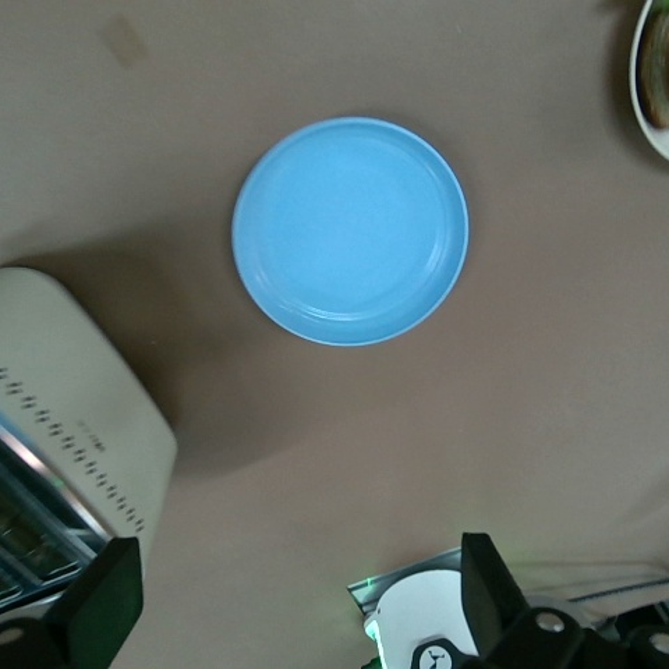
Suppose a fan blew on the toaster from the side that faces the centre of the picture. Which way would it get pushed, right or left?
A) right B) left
B
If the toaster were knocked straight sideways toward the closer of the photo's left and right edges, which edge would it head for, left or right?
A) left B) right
A
